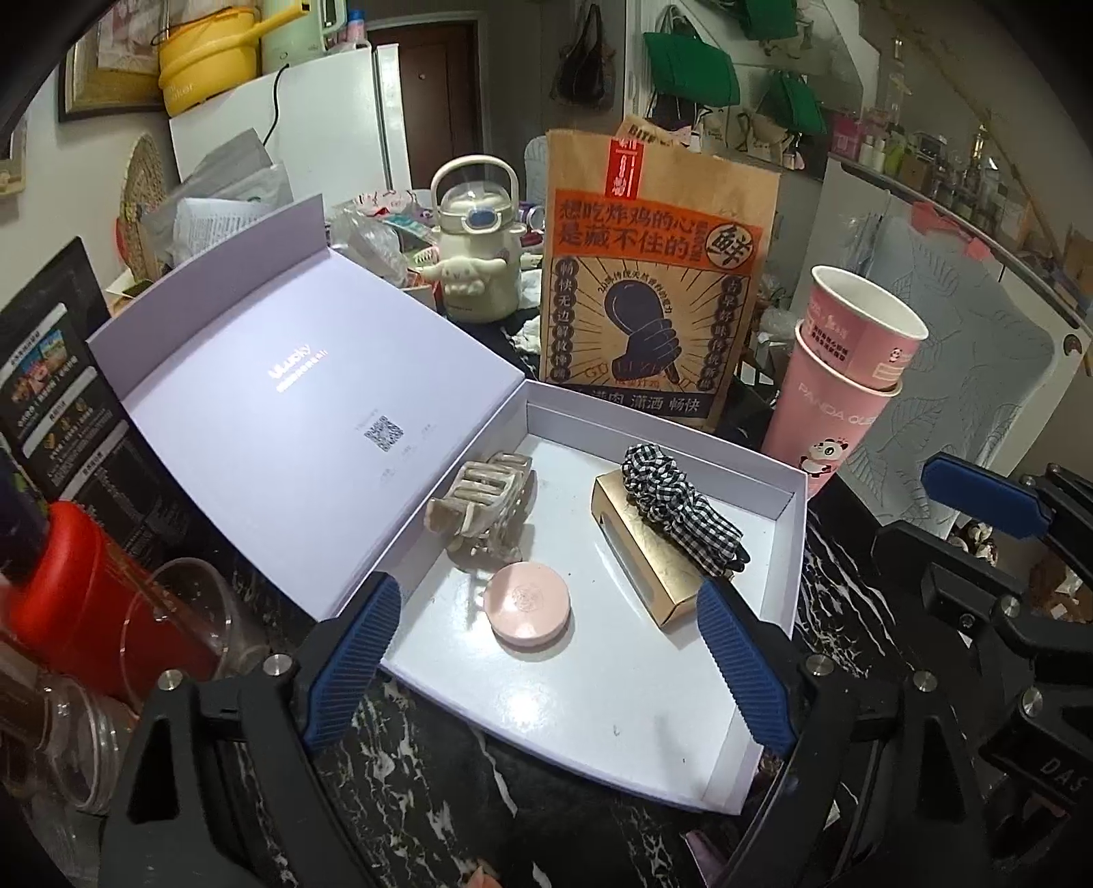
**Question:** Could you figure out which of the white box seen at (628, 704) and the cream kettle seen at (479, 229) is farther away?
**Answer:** the cream kettle

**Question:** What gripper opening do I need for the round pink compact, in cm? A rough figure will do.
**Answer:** 5 cm

